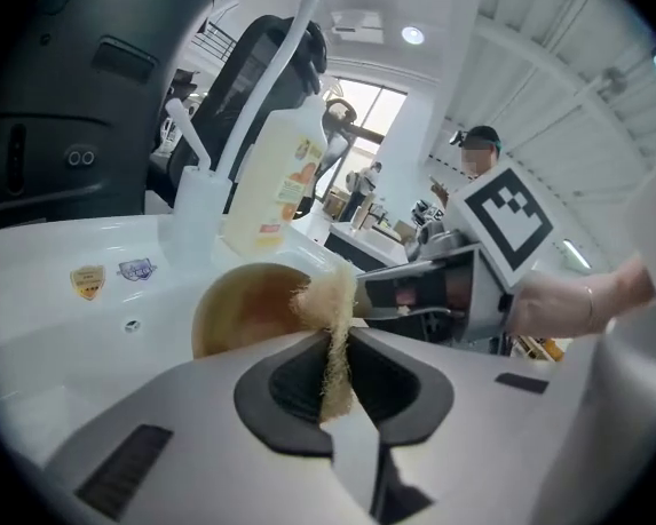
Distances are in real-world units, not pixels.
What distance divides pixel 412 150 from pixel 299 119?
4674 mm

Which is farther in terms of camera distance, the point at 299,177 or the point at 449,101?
the point at 449,101

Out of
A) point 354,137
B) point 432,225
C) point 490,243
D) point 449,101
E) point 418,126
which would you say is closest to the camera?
point 490,243

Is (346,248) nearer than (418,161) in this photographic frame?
Yes

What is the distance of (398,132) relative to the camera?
3.478 metres

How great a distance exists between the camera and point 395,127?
348.5cm

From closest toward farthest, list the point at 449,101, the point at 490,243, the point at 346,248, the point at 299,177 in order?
the point at 490,243 < the point at 299,177 < the point at 346,248 < the point at 449,101

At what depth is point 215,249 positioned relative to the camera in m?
0.233

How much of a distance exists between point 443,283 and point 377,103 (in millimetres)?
6010

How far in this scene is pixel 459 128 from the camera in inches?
75.65

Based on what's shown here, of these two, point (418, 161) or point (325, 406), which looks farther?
point (418, 161)

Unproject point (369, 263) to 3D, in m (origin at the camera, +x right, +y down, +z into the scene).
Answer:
(0.185, 0.006, 0.764)

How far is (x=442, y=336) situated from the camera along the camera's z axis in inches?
4.18

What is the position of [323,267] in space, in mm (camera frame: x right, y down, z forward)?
(-9, 9, 351)

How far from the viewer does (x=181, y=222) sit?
0.496ft

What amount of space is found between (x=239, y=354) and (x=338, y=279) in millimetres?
70

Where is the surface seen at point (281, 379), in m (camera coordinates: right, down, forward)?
(-0.021, 0.052, 0.068)

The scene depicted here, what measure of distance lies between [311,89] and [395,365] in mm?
334

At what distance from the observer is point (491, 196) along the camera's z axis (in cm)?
7.3

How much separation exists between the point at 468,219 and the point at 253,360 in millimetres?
132

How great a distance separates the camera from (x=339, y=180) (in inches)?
187.60

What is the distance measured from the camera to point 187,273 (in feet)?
0.575

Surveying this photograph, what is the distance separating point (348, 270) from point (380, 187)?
4542 mm
